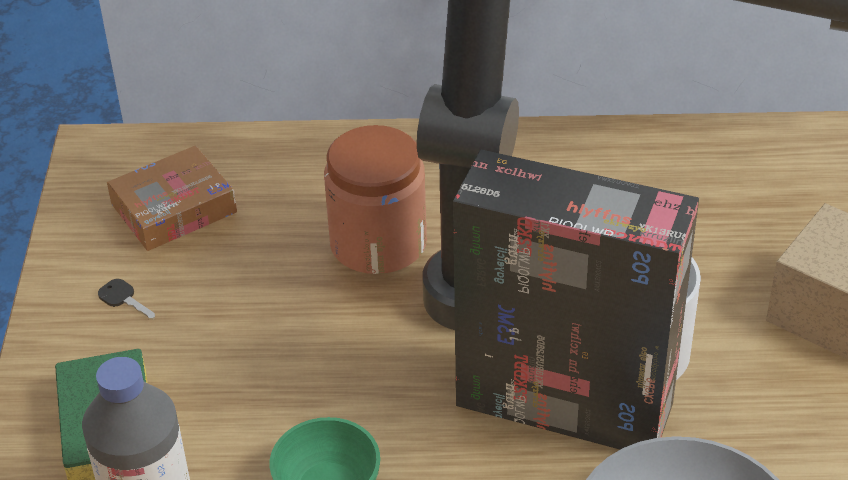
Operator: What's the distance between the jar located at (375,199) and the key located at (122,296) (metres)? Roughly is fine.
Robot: ~0.2 metres.
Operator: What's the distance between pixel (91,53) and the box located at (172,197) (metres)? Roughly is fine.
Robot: ~1.3 metres.
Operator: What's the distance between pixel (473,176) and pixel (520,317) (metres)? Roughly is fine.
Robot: ~0.1 metres.
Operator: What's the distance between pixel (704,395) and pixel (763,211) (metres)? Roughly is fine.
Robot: ~0.2 metres.
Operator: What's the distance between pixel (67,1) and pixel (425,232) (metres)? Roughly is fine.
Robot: ~1.5 metres.
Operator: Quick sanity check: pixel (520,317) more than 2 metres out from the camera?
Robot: No.
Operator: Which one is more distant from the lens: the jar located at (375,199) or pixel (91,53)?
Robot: Pixel (91,53).
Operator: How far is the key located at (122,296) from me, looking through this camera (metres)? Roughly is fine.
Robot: ~1.4 metres.
